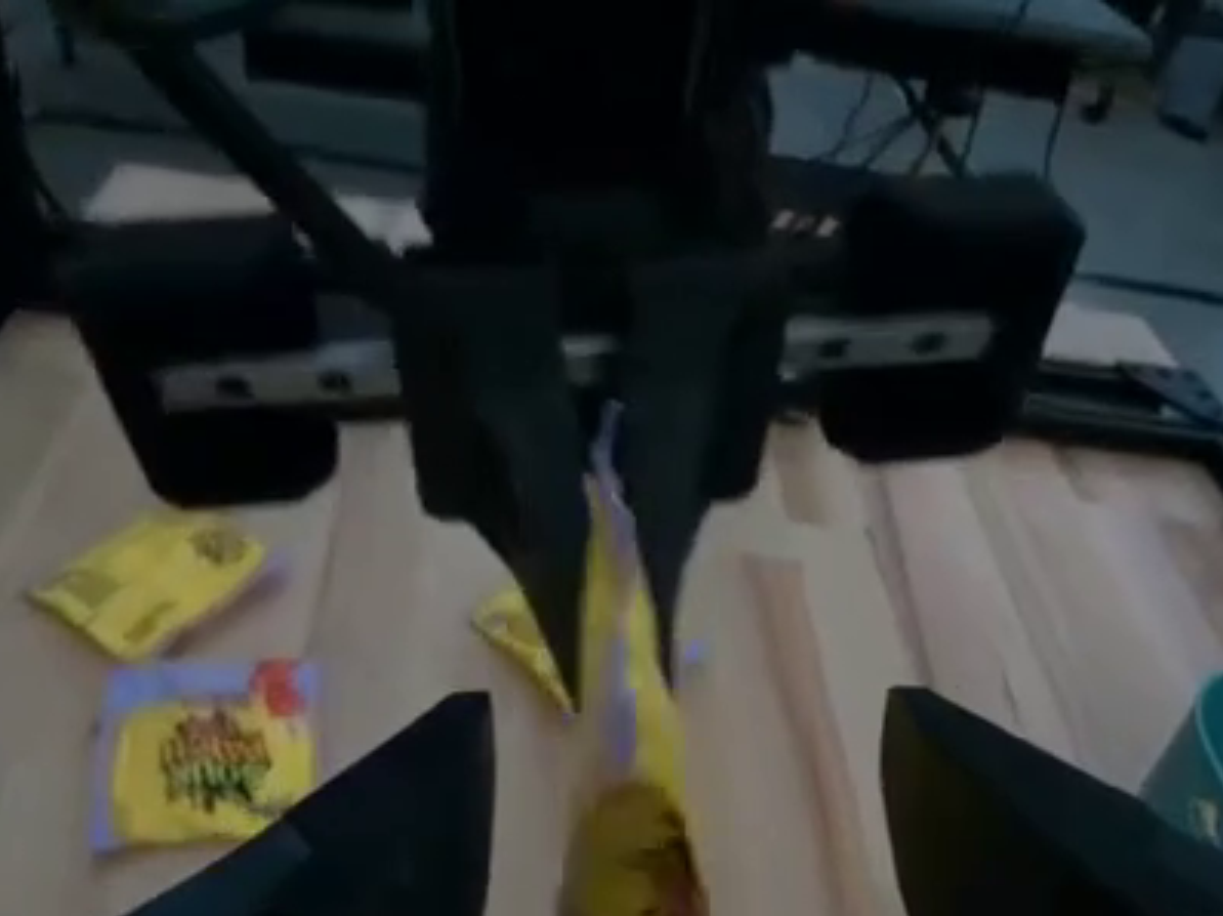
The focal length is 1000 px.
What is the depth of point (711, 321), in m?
0.176
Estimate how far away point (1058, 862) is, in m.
0.069
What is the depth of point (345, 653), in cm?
42.1
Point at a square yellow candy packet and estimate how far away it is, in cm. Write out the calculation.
Location: (204, 769)
Edge pixels: (96, 756), (314, 756)
Apparent size = 314 - 96 = 218 px
Physical size: about 7.9 cm
Distance = focal length * physical size / apparent size = 1000 * 7.9 / 218 = 36.2 cm
